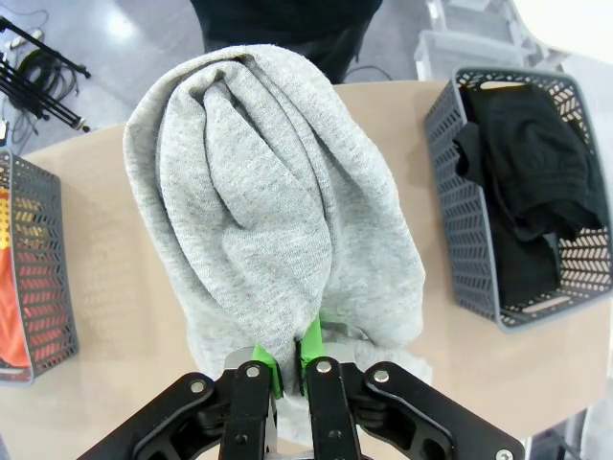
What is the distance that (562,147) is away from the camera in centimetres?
28.5

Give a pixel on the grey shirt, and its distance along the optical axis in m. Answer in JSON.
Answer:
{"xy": [277, 220], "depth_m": 0.118}

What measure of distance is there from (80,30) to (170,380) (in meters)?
1.89

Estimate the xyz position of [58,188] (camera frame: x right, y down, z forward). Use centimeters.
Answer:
(-37.5, -7.7, 43.0)

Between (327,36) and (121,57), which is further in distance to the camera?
(121,57)

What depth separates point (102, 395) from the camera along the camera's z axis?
42.4 cm

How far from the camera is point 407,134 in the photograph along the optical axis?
1.495 feet

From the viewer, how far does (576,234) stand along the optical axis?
0.33 metres

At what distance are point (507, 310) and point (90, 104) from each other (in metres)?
1.71

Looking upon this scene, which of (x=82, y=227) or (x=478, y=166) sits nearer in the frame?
(x=478, y=166)

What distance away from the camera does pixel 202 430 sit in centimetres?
9.3

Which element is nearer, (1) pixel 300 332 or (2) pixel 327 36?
(1) pixel 300 332

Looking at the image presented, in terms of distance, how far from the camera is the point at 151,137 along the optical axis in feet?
0.37

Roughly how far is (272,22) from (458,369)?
0.59 meters

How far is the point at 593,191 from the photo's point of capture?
296mm

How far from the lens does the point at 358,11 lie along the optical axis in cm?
48.2

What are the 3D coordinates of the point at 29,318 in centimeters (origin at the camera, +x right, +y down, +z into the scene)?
(-33.8, 9.7, 32.1)

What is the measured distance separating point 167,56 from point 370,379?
5.381 feet
